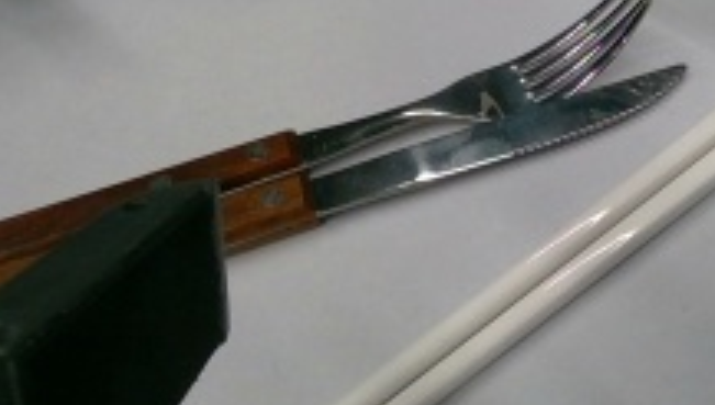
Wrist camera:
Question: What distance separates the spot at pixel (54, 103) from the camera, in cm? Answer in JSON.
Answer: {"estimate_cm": 25.6}

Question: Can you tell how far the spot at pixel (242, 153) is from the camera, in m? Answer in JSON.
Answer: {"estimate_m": 0.200}

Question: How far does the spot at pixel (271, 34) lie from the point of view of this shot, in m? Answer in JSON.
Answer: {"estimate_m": 0.249}

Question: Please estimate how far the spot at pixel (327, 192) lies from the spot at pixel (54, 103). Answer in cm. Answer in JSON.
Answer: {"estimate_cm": 11.8}

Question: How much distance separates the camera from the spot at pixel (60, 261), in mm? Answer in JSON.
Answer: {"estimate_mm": 75}

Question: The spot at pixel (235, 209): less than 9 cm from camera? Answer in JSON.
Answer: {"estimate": false}

